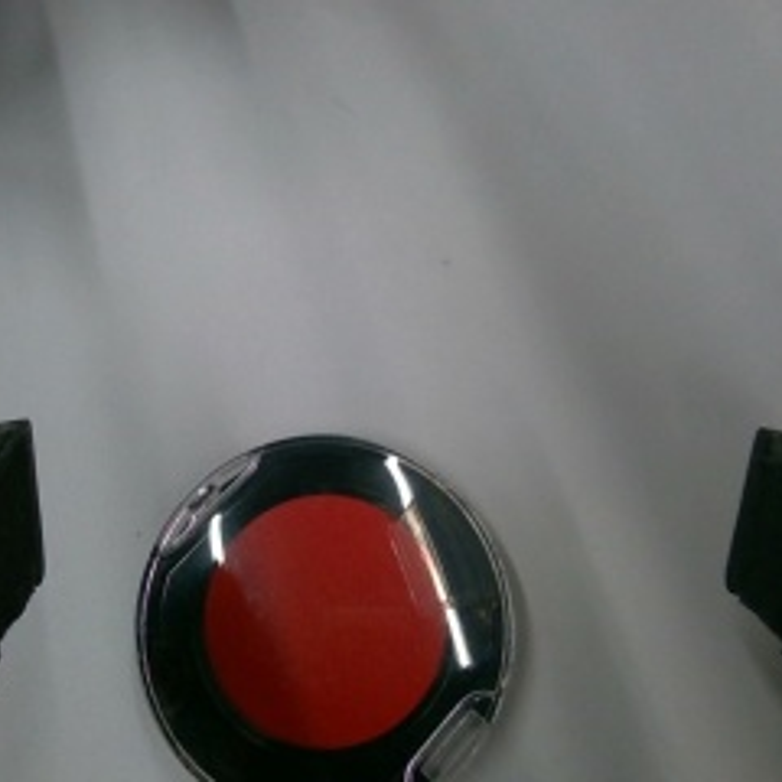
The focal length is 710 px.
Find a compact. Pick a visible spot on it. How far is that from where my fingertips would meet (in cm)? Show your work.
Where the fingertips would meet: pixel (367, 432), depth ≈ 11.2 cm
Compact: pixel (330, 617), depth ≈ 11.8 cm
Ahead = object depth − fingertip depth = 11.8 − 11.2 = 0.6 cm
Right of the fingertips ≈ -0.6 cm
Down from the fingertips ≈ 3.1 cm
Straight-line distance = √(ahead² + right² + down²) = √(0.6² + (-0.6)² + 3.1²) = 3.2 cm
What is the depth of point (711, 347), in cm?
13.9
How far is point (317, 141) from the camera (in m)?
0.165
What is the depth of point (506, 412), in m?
0.137
